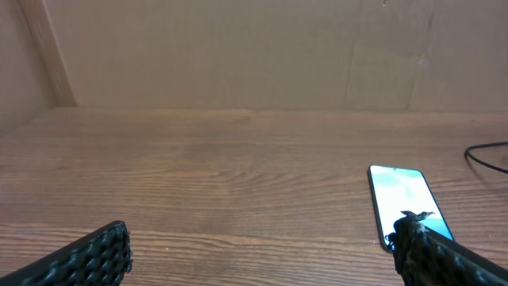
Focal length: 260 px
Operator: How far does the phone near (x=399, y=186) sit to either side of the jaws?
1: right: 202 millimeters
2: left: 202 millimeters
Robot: 1
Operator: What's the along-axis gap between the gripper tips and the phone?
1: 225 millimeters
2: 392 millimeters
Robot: 1
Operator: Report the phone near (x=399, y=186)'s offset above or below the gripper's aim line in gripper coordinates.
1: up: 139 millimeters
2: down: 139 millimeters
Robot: 2
